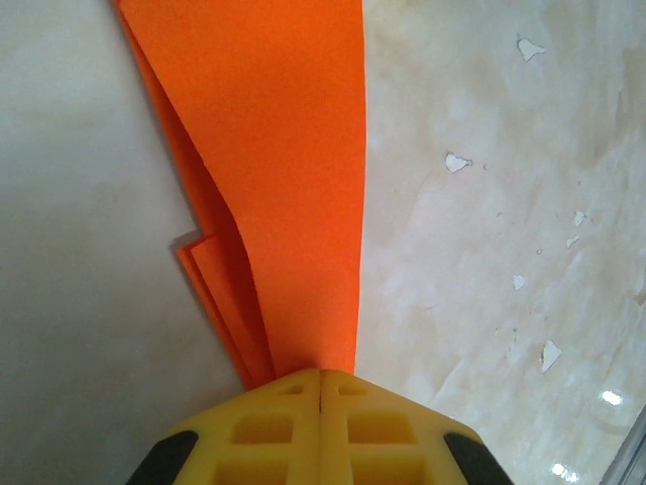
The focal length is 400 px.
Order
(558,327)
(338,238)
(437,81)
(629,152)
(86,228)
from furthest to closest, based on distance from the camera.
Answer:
1. (629,152)
2. (558,327)
3. (437,81)
4. (338,238)
5. (86,228)

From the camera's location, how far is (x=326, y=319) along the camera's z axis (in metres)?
0.089

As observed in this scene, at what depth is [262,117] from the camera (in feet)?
0.249

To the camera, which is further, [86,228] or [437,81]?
[437,81]

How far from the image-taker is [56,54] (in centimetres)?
6.1

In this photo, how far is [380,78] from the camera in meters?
0.097

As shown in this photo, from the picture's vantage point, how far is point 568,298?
0.163 m

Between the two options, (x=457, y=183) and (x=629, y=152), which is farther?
(x=629, y=152)

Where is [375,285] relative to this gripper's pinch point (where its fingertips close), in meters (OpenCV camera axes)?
(0.015, -0.024, 0.009)

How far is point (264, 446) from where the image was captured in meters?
0.061

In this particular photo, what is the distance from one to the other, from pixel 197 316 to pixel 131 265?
1.6 centimetres

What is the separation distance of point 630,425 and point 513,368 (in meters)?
0.138

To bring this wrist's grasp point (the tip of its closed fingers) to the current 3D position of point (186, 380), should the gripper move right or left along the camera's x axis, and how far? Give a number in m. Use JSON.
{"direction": "left", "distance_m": 0.026}

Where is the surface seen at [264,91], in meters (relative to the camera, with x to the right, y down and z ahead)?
(-0.010, -0.029, 0.075)

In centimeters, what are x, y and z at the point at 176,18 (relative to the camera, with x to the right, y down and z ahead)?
(-2.4, -3.9, 6.7)

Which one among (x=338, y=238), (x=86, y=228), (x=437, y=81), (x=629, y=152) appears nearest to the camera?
(x=86, y=228)

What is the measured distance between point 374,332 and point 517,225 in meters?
0.069

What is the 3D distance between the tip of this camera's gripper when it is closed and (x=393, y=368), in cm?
2.6

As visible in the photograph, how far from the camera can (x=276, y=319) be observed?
8.2 cm

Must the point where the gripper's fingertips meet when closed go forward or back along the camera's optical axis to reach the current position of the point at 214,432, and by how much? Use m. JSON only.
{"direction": "back", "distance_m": 0.029}

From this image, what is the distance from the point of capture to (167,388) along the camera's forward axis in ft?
0.249

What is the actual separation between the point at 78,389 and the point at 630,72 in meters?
0.232

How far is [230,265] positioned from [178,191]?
17 mm

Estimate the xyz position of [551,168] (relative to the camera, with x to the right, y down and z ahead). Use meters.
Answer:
(0.087, -0.029, 0.145)

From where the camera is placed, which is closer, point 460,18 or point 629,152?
point 460,18

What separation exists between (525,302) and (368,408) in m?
0.099

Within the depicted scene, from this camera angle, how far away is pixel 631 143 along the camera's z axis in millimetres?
183
